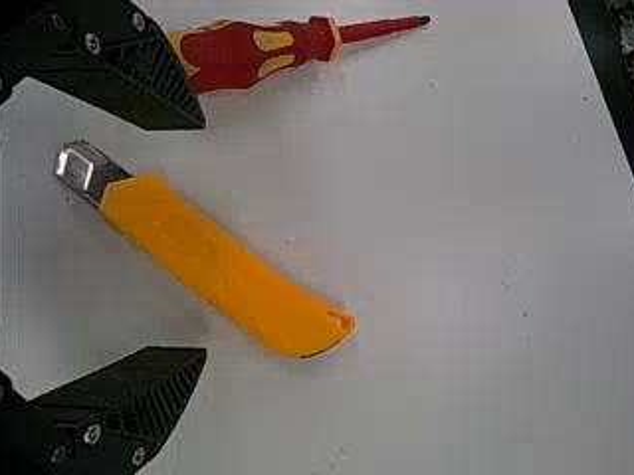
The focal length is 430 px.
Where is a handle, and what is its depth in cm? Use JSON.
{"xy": [278, 311], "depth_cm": 19.7}
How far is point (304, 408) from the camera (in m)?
0.218
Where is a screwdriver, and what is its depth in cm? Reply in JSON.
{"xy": [232, 54], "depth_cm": 19.8}
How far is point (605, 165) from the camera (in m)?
0.403
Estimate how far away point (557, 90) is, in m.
0.385
